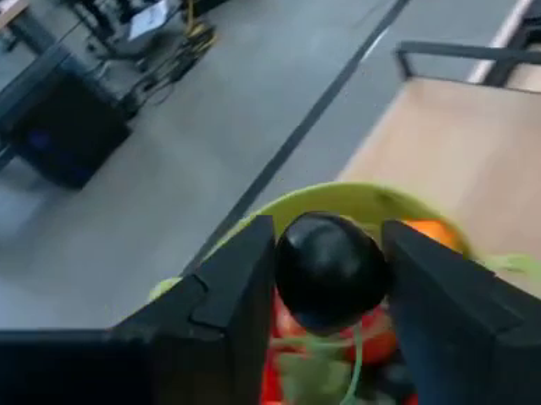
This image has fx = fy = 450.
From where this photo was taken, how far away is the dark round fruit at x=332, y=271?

91 mm.

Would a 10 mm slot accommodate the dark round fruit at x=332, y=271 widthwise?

No.

